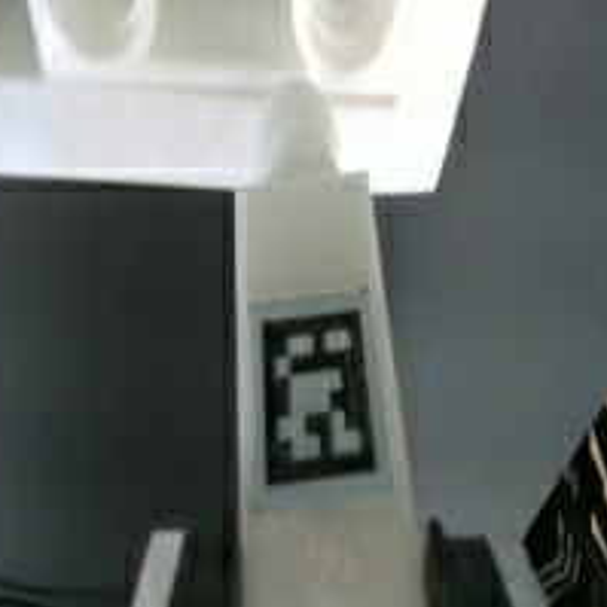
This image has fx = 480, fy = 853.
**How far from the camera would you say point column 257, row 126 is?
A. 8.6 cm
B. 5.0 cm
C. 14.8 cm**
C

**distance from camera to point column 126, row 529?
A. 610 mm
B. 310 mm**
B

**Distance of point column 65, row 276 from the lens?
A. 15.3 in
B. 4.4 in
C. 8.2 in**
C

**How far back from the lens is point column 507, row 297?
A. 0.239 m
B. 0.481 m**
A

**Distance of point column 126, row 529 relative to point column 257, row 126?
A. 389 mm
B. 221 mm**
B

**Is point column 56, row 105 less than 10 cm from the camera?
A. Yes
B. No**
B

